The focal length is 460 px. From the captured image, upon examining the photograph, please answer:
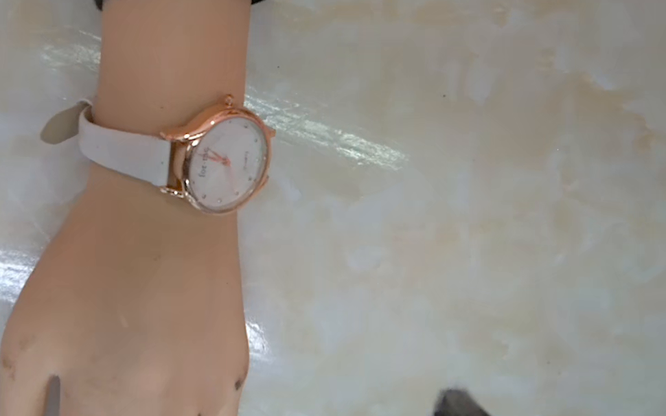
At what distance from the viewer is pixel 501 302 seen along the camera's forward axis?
0.793 ft

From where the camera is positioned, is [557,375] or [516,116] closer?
[516,116]

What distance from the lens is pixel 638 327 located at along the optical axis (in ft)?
0.91

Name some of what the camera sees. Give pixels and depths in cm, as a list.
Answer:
- watch [226,163]: 12.0 cm

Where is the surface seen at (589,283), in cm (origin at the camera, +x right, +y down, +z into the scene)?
(11.2, 3.1, 26.0)

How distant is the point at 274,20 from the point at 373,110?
0.05 meters

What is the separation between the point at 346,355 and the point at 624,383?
150 millimetres

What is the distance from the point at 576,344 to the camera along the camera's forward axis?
26.5cm

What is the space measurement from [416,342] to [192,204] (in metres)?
0.14

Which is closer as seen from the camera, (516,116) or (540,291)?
(516,116)

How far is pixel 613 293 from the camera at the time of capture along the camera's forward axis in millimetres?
267

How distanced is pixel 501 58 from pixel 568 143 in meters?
0.05

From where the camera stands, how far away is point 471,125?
215mm

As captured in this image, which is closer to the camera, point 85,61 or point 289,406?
point 85,61

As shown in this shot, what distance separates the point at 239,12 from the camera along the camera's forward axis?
12.2cm

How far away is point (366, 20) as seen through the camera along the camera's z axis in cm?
18.6

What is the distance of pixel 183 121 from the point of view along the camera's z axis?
11.6cm

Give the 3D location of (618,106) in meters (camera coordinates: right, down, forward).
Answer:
(0.119, -0.043, 0.244)
